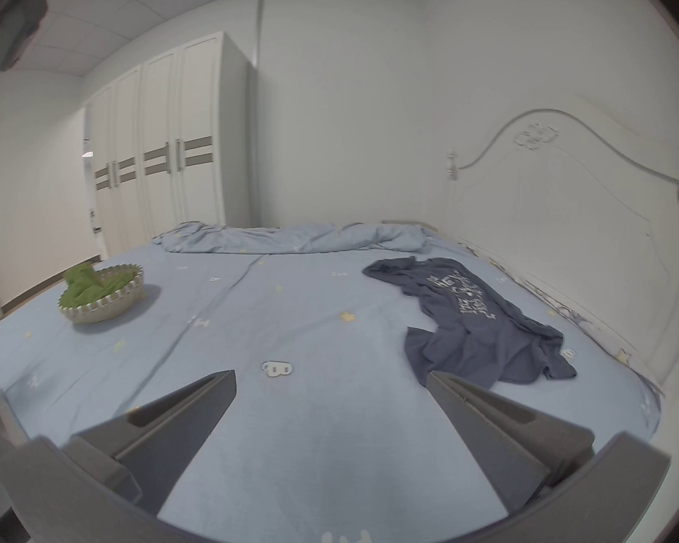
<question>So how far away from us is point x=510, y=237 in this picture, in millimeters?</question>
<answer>It's roughly 754 mm from the lens.</answer>
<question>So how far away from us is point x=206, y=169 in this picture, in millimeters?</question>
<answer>It's roughly 1227 mm from the lens.</answer>
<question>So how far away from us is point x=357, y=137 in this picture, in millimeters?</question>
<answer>It's roughly 1605 mm from the lens.</answer>
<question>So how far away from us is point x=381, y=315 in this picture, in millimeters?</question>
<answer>It's roughly 466 mm from the lens.</answer>
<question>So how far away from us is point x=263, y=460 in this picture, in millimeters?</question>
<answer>It's roughly 171 mm from the lens.</answer>
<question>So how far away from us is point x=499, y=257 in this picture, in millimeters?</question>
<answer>It's roughly 839 mm from the lens.</answer>
